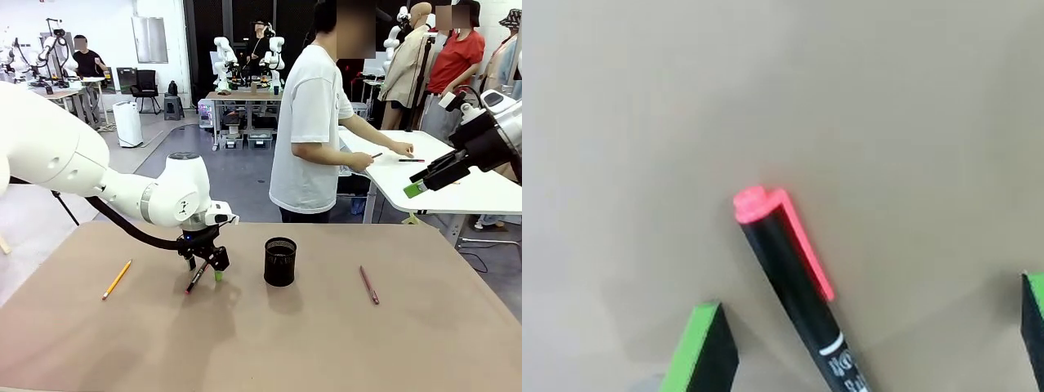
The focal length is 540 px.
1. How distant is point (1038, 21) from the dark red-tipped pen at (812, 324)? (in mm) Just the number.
98
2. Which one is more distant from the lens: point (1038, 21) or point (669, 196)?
point (669, 196)
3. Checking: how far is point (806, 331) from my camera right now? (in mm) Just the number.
145
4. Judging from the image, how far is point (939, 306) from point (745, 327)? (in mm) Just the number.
58
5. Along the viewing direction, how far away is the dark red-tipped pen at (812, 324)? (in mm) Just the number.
143
